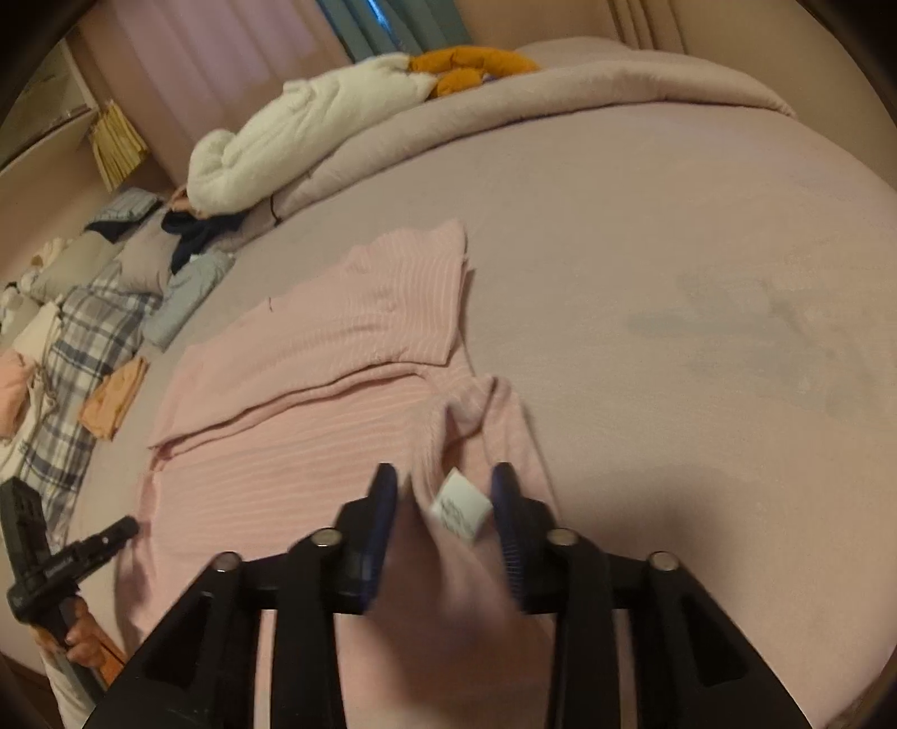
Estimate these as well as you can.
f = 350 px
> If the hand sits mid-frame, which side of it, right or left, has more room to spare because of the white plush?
Right.
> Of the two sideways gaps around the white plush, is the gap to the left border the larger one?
No.
